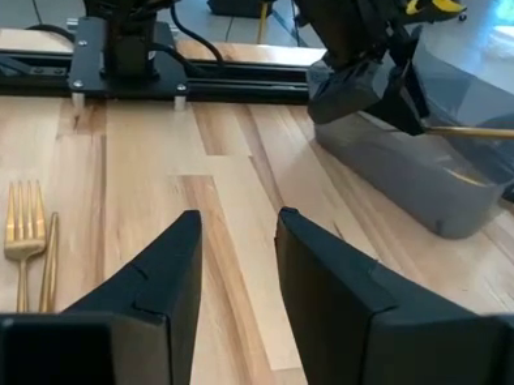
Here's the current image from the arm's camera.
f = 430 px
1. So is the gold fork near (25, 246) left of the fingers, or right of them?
left
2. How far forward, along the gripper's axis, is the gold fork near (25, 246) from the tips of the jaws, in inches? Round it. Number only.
6
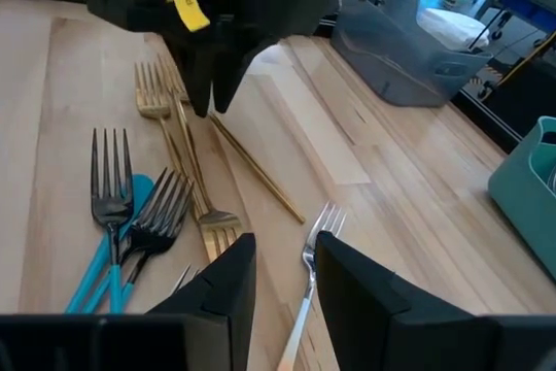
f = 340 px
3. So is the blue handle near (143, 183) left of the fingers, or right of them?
left
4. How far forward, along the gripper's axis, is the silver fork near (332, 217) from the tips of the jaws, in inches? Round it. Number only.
6
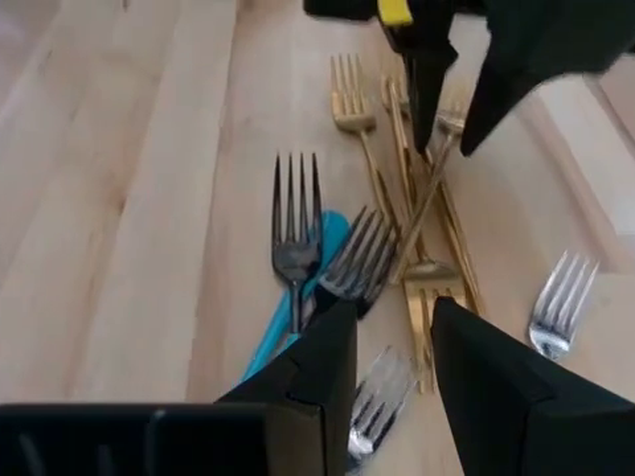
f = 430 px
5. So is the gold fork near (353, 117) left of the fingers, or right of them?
left
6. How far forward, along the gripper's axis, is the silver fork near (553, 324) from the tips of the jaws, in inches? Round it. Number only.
3
